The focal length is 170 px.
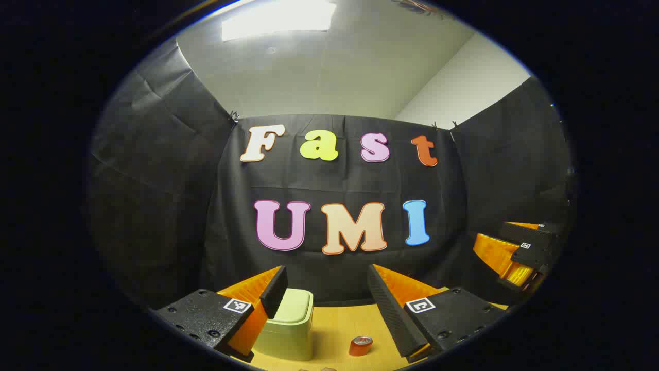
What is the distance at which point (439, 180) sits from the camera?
84.7cm

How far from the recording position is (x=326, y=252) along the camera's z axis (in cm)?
72.6

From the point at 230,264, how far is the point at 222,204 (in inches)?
15.48

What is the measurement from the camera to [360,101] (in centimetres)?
200.2

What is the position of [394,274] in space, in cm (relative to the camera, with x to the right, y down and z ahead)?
(5.8, 8.8, 11.8)

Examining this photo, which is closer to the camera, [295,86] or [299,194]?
[299,194]

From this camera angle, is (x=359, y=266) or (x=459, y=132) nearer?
(x=359, y=266)

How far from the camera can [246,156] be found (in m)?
0.879

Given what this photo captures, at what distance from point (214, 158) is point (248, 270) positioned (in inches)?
29.81

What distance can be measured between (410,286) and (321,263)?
0.708 meters

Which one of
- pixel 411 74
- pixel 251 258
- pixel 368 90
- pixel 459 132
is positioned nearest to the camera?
pixel 251 258

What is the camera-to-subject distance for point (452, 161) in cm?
89.4

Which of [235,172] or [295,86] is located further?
[295,86]

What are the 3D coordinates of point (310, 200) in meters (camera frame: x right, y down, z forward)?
(-0.094, 0.073, 0.806)

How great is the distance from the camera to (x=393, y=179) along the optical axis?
33.98 inches

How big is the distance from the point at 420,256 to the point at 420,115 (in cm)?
193.0

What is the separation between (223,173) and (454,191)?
4.748 ft

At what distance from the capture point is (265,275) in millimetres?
121

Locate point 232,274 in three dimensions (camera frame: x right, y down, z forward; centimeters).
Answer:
(-54.5, 55.9, 67.3)

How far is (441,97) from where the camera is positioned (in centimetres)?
125.9

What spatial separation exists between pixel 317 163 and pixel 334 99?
167.7cm

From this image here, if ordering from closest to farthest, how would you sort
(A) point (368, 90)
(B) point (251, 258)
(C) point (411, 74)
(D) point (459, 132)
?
(B) point (251, 258) → (D) point (459, 132) → (C) point (411, 74) → (A) point (368, 90)

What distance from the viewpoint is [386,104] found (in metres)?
2.020
